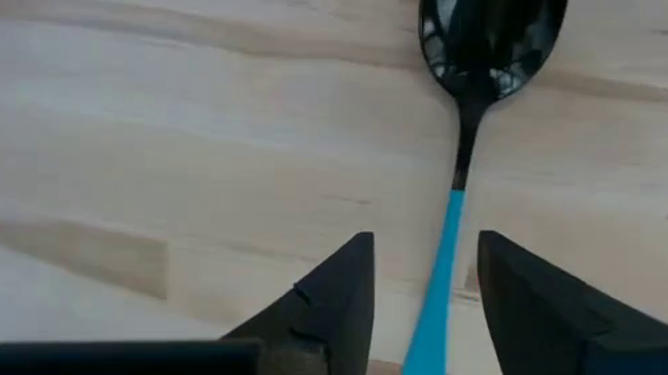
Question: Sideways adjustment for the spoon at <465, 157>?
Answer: The side-to-side move that centers the gripper on the spoon at <465, 157> is 17 mm right.

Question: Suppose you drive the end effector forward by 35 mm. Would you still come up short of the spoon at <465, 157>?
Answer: Yep

